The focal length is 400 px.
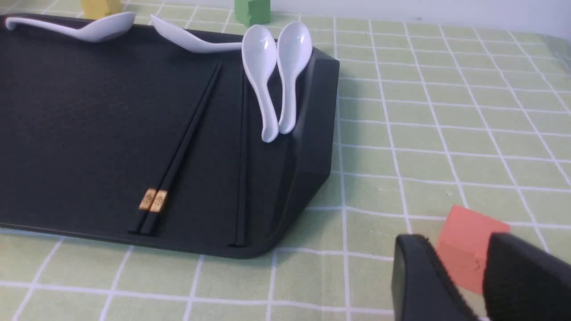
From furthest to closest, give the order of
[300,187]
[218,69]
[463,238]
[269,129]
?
1. [218,69]
2. [269,129]
3. [300,187]
4. [463,238]

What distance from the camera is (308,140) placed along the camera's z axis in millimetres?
332

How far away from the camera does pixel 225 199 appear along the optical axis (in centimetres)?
31.1

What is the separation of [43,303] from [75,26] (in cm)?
37.3

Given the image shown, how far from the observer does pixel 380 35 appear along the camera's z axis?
54.6 cm

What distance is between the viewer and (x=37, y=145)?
1.128ft

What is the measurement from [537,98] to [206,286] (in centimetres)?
40.4

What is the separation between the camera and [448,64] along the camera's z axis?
0.494 metres

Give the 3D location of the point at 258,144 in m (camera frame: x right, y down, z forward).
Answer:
(-0.032, -0.021, 0.361)

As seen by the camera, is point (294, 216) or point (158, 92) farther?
point (158, 92)

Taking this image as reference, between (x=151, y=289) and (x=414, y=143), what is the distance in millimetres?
255

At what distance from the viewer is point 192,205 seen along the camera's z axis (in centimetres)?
30.5

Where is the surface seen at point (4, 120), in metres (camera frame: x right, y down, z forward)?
(-0.261, -0.043, 0.365)

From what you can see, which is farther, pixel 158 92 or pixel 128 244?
pixel 158 92

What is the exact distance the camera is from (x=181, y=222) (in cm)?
29.3

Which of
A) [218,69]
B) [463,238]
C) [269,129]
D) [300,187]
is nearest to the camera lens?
[463,238]

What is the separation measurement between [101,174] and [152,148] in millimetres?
46

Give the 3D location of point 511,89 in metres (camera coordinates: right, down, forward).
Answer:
(0.244, -0.088, 0.457)

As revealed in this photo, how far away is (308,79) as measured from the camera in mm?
407

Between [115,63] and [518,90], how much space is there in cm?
44.9

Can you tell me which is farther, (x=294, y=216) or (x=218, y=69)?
(x=218, y=69)

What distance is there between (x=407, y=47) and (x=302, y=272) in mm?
366

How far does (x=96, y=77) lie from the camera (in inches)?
16.67
